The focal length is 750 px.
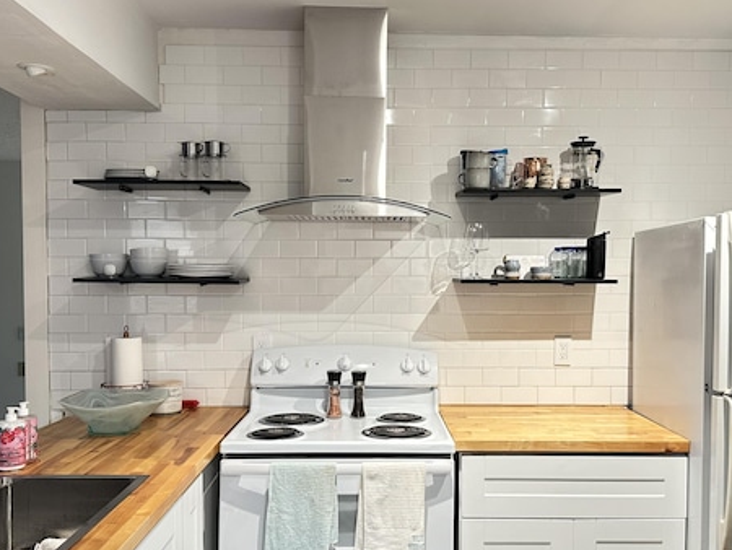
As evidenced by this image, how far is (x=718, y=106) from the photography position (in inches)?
125

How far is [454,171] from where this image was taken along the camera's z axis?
3168 mm

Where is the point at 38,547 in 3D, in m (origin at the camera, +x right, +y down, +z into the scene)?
(-0.82, 0.68, 1.88)

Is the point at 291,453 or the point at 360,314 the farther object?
the point at 360,314

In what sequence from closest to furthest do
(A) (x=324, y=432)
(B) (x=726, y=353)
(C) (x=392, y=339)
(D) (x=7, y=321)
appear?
1. (B) (x=726, y=353)
2. (A) (x=324, y=432)
3. (C) (x=392, y=339)
4. (D) (x=7, y=321)

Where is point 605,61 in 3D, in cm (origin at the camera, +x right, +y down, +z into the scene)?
(103, -91, 318)

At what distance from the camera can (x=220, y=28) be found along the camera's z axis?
316cm

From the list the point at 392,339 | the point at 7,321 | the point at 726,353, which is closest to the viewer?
the point at 726,353

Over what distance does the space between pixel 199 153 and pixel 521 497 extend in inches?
71.8

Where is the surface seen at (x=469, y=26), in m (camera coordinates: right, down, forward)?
(0.42, -1.01, 3.06)

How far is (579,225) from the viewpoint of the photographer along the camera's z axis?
317 centimetres

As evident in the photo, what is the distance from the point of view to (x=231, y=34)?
3168 mm

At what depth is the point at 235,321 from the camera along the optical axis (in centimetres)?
319

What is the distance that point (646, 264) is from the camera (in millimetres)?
2952

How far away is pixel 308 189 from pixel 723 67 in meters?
1.86

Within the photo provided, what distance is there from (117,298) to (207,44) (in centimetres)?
112

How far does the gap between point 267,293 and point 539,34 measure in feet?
5.19

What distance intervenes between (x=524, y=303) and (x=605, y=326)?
366mm

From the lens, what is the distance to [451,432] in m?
2.68

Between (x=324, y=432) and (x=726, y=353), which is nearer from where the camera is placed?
(x=726, y=353)

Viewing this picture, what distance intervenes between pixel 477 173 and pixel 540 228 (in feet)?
1.33

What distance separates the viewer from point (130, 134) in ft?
10.4

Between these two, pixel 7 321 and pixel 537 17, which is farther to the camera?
pixel 7 321
